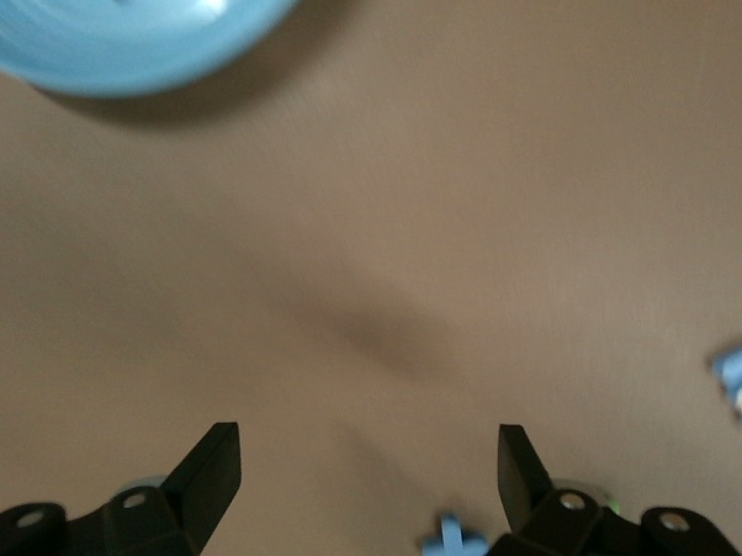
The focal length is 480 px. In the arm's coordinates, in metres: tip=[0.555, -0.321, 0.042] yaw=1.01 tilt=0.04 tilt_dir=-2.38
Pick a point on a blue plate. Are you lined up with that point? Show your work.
Blue plate: pixel (154, 35)
Where the gripper would land: (380, 404)
Error right in the picture: about -0.089 m
Error up in the picture: about 0.160 m
Picture right, in the arm's axes = (cos(yaw), sin(yaw)) = (cos(1.01), sin(1.01)) = (0.532, 0.847)
Picture up, in the arm's axes = (-sin(yaw), cos(yaw)) = (-0.847, 0.532)
Move = error right * picture right + error up * picture up = -0.089 * (0.532, 0.847) + 0.160 * (-0.847, 0.532) = (-0.183, 0.010) m
Target = tip + move = (0.555, -0.321) + (-0.183, 0.010) = (0.372, -0.311) m
Length of the move = sqrt((-0.183)^2 + 0.010^2) = 0.183 m
Lined up (within 0.02 m)? 0.183 >= 0.02, so no
